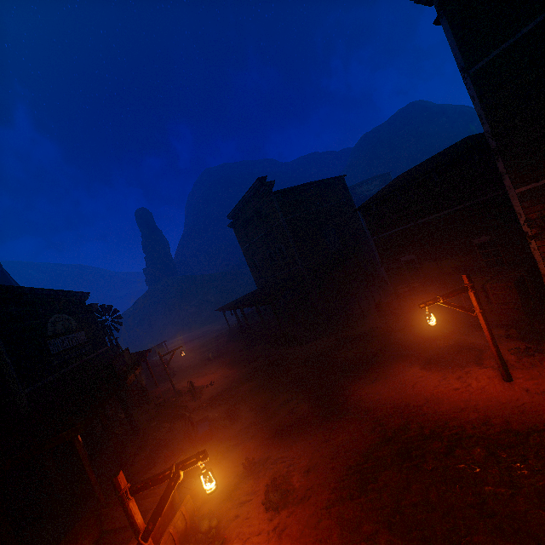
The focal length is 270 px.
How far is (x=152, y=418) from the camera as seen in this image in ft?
47.6

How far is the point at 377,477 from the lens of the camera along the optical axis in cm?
671

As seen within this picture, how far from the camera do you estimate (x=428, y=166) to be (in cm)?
1372

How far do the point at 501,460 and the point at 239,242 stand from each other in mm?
27046

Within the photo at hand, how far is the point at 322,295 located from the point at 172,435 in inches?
537

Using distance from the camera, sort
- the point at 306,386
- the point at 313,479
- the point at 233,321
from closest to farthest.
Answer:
the point at 313,479, the point at 306,386, the point at 233,321

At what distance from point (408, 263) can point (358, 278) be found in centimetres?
347

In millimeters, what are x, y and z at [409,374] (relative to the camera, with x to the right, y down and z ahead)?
(5215, 3883, 10398)

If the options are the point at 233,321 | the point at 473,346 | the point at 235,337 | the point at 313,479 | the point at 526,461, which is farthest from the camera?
the point at 233,321

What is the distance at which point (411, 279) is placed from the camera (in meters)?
16.3

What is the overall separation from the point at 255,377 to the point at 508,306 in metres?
12.9

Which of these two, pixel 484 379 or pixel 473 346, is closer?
pixel 484 379

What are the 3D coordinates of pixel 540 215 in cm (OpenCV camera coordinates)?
(822, -176, 836)

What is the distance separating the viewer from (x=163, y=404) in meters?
15.8

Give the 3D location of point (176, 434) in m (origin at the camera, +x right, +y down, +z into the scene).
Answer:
(-4.69, 7.95, 13.35)

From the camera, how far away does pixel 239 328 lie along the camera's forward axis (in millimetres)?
30203

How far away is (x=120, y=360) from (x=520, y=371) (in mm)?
16063

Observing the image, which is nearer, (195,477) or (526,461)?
(526,461)

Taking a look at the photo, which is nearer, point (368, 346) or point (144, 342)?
point (368, 346)

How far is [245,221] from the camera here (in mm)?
27406

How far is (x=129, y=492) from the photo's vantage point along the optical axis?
15.8 ft

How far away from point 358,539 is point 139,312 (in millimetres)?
83532

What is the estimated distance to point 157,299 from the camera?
77125 millimetres
